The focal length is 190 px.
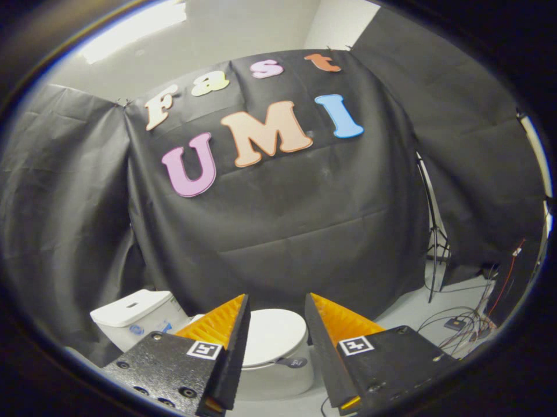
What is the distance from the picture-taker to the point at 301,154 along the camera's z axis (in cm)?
73.0

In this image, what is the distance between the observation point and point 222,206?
74.6 cm

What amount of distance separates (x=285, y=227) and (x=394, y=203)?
46.9 cm

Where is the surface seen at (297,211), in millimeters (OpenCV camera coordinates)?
(72, 14, 710)

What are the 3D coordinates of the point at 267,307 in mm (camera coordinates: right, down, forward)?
(-48, 476, 682)

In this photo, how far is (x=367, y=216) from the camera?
67.5 centimetres

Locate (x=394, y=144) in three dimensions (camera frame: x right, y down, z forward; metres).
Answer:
(0.527, -0.340, 0.686)

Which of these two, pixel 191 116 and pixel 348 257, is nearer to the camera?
pixel 348 257

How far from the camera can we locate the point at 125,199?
2.310 ft

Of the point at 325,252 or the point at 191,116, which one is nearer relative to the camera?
the point at 325,252

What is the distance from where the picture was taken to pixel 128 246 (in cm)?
61.4

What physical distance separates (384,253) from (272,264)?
18.07 inches

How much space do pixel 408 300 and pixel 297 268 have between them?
598 millimetres

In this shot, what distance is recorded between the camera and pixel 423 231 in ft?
2.24

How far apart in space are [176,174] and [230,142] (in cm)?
31.2

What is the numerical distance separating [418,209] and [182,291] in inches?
46.52

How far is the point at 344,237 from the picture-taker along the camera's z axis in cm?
67.9

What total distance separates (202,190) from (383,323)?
1.03m

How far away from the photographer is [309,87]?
74.4 centimetres

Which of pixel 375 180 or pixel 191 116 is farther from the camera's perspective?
pixel 191 116

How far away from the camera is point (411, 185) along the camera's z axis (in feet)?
2.27
